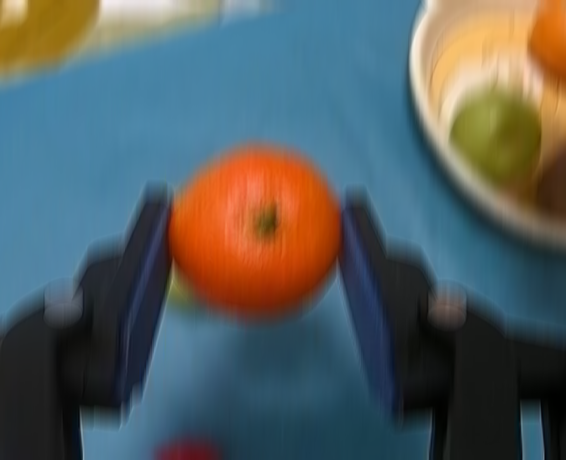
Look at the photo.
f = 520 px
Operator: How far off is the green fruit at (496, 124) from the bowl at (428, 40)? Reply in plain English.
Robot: Just about 82 millimeters.
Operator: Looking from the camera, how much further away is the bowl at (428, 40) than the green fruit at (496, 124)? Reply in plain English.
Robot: My estimate is 49 millimeters.
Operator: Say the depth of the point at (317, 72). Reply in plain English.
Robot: Estimated at 306 millimeters.
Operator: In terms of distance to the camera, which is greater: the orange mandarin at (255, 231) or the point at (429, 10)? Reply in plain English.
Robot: The point at (429, 10) is more distant.
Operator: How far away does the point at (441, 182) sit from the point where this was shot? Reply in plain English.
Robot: The camera is 286 millimeters from the point at (441, 182).
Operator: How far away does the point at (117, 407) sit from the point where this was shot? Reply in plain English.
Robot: Roughly 70 millimeters.
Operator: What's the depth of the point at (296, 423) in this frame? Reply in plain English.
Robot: About 240 millimeters from the camera.
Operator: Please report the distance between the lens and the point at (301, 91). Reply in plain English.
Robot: That's 301 millimeters.
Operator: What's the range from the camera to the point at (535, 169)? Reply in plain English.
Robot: Close to 287 millimeters.
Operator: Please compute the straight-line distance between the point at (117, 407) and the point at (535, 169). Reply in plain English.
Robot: I get 284 millimeters.
